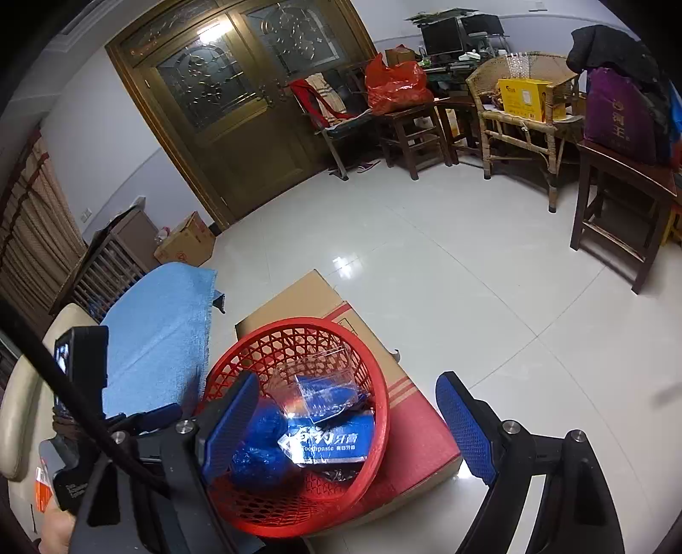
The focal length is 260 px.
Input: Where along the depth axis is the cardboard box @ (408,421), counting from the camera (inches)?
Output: I'd say 11.7 in.
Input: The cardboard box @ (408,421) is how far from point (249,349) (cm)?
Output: About 22.2 cm apart.
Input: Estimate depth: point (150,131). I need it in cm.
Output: Roughly 150.7 cm from the viewpoint.
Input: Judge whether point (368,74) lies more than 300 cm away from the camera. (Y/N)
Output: N
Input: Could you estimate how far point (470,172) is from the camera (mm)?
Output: I'd say 1384 mm.
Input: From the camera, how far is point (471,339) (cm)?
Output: 75.6 cm or so.
